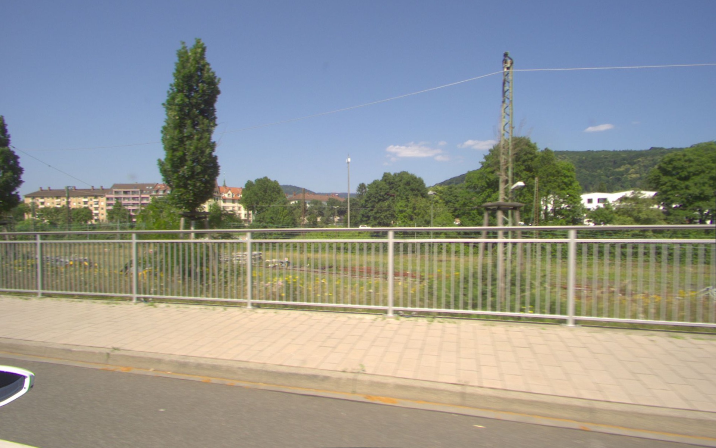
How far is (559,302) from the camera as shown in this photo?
5.73 m

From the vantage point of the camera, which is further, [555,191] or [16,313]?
[555,191]

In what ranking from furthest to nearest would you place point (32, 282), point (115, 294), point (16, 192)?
point (16, 192)
point (32, 282)
point (115, 294)

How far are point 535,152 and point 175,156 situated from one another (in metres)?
84.2

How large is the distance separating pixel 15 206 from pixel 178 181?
6.81 metres

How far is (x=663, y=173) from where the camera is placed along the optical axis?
70.2 m

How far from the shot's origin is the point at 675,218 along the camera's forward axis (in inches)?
2633

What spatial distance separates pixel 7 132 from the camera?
1065 cm

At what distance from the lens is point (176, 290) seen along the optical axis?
21.9 ft

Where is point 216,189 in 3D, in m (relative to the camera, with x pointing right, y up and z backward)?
(-3.53, 0.99, -9.07)

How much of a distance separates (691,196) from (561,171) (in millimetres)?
21345

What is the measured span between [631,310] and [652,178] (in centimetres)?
8520

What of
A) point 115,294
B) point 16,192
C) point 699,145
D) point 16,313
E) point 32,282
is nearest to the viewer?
point 16,313

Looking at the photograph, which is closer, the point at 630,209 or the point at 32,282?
the point at 32,282

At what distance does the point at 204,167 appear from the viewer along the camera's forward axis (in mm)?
8554

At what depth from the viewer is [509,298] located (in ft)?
19.7

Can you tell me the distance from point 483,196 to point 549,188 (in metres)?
12.7

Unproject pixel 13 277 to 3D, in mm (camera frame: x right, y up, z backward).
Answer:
(-8062, -1046, -8561)

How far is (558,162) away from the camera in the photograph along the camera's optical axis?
77.6m

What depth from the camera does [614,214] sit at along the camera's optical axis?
72.1 m

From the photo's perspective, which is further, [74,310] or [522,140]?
[522,140]

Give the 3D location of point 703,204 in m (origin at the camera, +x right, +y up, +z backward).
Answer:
(60.48, 4.54, -64.08)

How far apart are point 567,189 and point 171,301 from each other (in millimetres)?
82482
